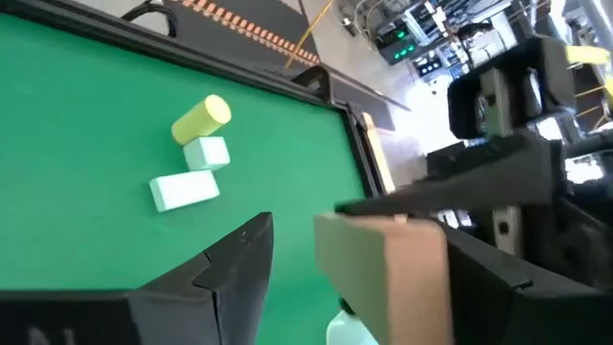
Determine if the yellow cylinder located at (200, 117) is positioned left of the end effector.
Yes
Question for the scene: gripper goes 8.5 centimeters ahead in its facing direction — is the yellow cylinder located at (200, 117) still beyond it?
Yes
